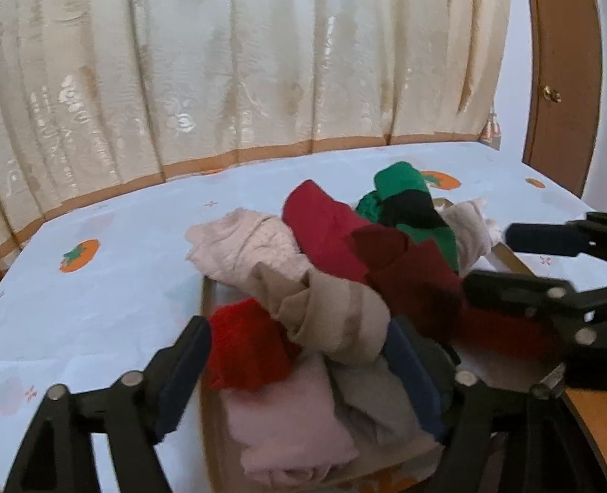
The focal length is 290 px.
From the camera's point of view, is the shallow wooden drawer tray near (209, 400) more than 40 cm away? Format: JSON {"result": false}
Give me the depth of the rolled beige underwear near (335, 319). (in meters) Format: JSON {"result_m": 0.170}
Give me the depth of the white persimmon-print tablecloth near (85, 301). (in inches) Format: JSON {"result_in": 10.7}
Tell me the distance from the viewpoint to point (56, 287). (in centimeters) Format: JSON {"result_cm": 29.0}
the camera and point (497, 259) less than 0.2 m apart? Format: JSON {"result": false}
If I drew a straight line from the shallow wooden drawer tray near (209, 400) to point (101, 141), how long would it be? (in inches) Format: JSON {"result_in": 21.0}
